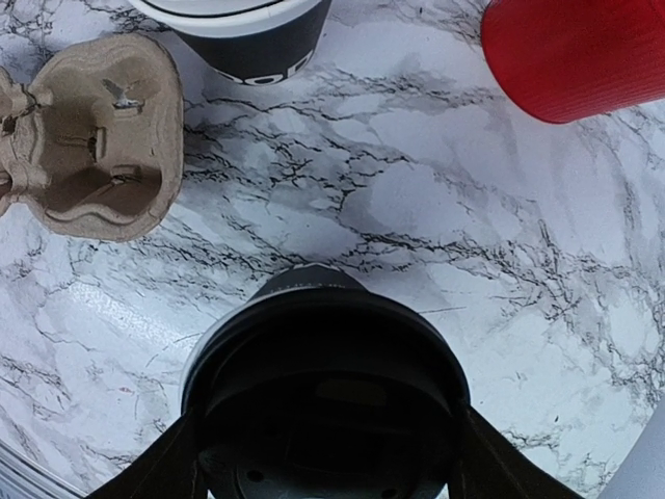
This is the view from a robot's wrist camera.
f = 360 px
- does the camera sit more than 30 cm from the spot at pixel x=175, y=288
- no
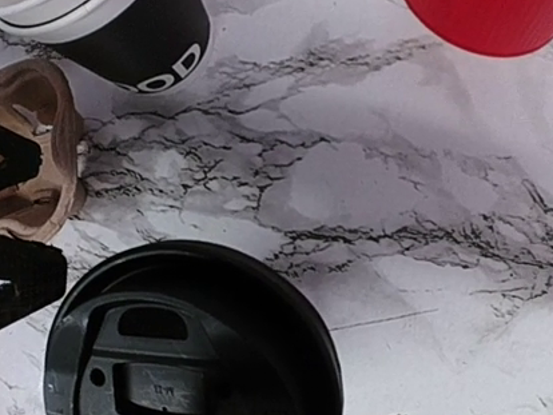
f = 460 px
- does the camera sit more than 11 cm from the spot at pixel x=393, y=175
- yes
